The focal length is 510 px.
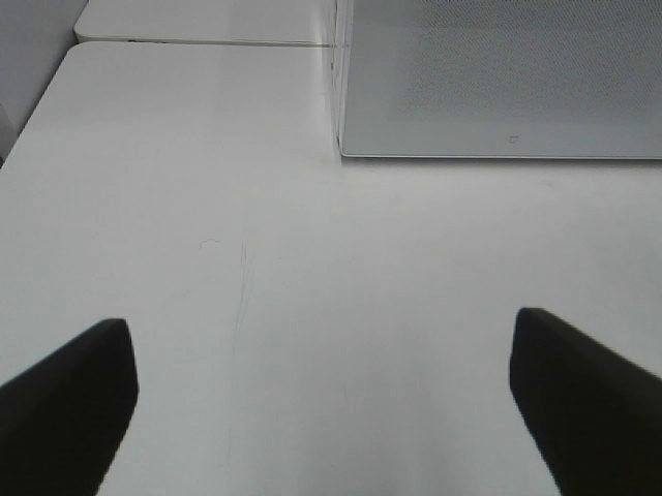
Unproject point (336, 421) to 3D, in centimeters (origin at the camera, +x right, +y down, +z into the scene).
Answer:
(0.5, 13.7, 35.8)

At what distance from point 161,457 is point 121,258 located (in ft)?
0.58

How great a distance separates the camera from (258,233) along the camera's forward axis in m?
0.47

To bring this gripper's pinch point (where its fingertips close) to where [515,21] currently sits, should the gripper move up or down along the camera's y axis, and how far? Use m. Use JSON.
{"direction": "up", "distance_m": 0.195}

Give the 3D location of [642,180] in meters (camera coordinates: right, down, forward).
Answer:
(0.322, -0.046, 0.530)

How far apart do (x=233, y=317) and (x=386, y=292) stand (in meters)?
0.13

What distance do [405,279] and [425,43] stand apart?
0.649ft

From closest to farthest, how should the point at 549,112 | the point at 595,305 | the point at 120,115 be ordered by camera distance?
the point at 595,305
the point at 549,112
the point at 120,115

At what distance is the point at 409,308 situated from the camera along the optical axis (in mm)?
421

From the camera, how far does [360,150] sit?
0.51m

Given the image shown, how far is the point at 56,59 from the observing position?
25.27 inches

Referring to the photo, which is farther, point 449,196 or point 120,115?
point 120,115

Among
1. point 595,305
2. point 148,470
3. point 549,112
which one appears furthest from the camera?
point 549,112

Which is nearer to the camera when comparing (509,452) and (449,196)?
(509,452)

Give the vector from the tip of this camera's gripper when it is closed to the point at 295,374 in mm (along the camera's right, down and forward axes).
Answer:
(-25, 79, 259)

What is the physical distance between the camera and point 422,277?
0.44m

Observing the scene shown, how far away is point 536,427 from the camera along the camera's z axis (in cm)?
11.1

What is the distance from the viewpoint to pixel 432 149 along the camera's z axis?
0.51 m

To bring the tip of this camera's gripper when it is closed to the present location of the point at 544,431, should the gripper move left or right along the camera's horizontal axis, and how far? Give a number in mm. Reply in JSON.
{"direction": "right", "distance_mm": 45}

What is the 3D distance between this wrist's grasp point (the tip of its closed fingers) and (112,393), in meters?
0.05

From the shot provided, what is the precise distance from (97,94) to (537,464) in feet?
1.89

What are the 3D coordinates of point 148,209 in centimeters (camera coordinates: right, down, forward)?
(-17.1, -1.5, 48.5)

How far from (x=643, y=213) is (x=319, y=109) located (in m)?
0.35

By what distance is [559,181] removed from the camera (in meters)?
0.53

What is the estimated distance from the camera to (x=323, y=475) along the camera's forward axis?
1.097ft

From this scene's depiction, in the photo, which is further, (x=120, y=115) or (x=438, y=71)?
(x=120, y=115)

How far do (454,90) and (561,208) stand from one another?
159 mm
